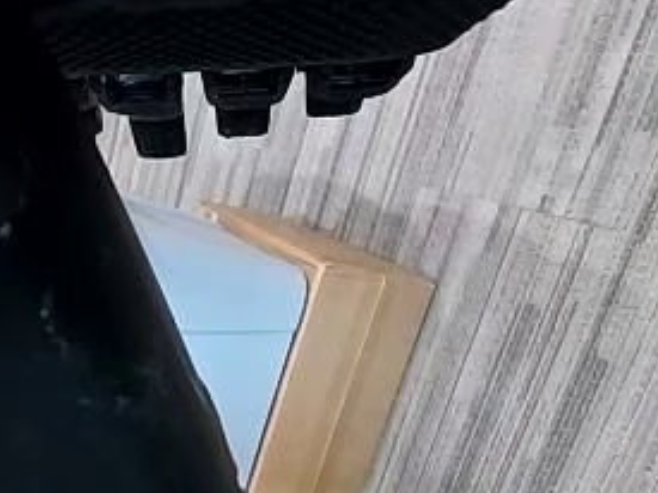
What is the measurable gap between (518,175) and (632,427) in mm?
306

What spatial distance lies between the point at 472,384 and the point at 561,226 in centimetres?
20.4

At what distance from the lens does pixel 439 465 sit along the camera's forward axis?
921 mm

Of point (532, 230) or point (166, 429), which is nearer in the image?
point (166, 429)

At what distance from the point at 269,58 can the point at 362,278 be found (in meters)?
0.818

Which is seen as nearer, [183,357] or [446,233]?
[183,357]

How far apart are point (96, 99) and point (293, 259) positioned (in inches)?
31.34

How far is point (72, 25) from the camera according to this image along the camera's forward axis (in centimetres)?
7.1

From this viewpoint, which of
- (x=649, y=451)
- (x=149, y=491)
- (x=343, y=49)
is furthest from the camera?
(x=649, y=451)

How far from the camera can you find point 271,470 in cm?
88.8

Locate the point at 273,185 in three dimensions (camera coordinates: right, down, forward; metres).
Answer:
(-0.102, -0.110, 1.307)

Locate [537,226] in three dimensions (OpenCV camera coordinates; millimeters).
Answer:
(221, -20, 878)

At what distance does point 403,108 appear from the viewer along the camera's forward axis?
1.083 m

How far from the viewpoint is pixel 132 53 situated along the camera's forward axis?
0.083 metres

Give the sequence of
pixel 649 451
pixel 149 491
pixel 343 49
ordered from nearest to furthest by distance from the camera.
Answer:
pixel 149 491 < pixel 343 49 < pixel 649 451

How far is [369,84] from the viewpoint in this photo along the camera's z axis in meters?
0.130

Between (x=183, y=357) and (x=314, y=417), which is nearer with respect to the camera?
(x=183, y=357)

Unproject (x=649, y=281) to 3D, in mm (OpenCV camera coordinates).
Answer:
(295, 37, 773)

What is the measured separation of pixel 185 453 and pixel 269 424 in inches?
32.94

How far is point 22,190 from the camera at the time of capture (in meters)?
0.050

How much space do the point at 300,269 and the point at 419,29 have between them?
2.662ft

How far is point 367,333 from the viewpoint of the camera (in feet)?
3.030

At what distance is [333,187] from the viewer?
1177 millimetres
